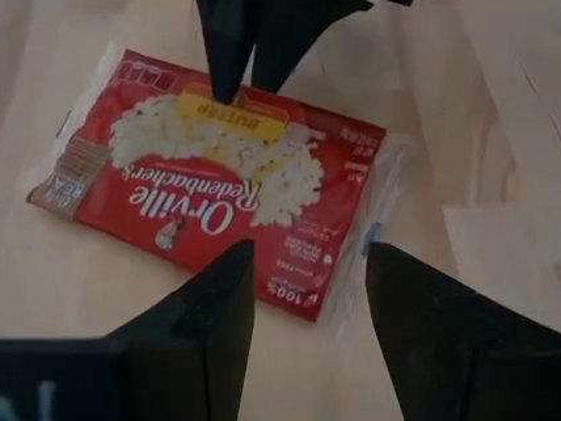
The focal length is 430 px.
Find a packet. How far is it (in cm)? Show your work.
Pixel: (216, 185)
Edges: (176, 266), (251, 89)
Size in the image = sqrt((251 - 176)**2 + (266 - 89)**2) = 192 px
True size ~ 11.0 cm
Depth = focal length * true size / size in the image = 430 * 11.0 / 192 = 24.6 cm
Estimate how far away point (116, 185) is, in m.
0.232
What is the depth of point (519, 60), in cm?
26.5
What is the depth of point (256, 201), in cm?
22.4
